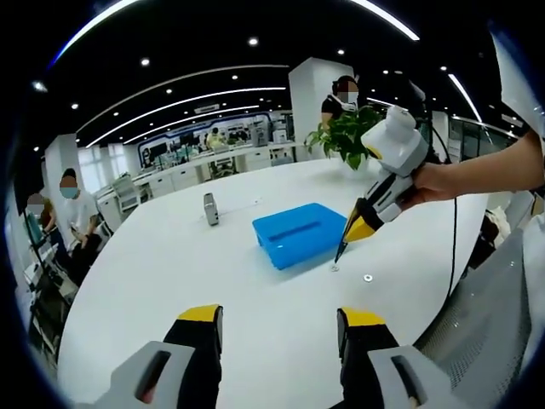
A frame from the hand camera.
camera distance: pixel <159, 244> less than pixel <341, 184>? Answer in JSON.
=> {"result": true}
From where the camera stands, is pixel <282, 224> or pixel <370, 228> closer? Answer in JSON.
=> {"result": "pixel <370, 228>"}
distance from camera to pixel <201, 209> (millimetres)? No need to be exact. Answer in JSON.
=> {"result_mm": 630}
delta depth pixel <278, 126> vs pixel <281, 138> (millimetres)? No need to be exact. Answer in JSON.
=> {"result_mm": 1826}
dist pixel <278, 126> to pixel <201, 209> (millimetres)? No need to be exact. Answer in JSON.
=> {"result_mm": 5326}
